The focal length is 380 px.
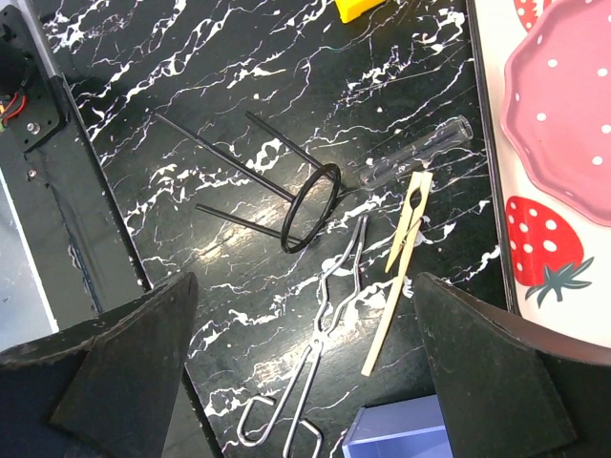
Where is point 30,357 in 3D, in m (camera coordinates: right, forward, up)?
(-0.052, 0.069, -0.023)

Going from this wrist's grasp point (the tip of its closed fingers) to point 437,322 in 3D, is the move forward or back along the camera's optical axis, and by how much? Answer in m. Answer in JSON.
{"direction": "back", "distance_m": 0.027}

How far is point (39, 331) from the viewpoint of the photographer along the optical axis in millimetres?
422

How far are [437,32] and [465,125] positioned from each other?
0.091m

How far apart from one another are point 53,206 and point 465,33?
474mm

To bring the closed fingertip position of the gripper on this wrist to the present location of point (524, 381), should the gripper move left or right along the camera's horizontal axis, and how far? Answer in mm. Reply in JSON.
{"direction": "right", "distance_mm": 45}

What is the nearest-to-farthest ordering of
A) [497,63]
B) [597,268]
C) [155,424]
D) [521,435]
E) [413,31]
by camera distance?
[521,435] < [155,424] < [597,268] < [497,63] < [413,31]

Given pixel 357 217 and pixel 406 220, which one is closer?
pixel 406 220

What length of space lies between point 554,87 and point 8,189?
0.593 m

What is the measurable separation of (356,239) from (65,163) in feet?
1.173

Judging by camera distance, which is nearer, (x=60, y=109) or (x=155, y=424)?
(x=155, y=424)

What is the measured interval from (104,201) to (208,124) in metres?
0.150

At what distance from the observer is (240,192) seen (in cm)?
37.3

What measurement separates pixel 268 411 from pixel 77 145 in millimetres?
369

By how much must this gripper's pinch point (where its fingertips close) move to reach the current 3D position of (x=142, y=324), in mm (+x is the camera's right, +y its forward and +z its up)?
(-43, -50, -5)

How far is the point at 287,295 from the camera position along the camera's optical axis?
0.349 m

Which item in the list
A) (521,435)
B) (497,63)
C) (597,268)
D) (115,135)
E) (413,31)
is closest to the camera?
(521,435)

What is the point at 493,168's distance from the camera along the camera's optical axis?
296 mm

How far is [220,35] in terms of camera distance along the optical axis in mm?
398

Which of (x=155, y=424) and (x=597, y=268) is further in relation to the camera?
(x=597, y=268)

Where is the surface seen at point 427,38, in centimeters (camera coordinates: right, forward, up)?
(10.7, 33.6, 17.6)

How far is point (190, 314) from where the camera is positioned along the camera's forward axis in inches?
5.49

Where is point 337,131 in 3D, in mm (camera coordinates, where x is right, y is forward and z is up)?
(26, 351, 96)

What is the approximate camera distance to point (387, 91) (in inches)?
13.44

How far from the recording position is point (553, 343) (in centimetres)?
7.8

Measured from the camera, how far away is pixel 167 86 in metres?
0.411

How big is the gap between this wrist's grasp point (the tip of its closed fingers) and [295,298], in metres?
0.201
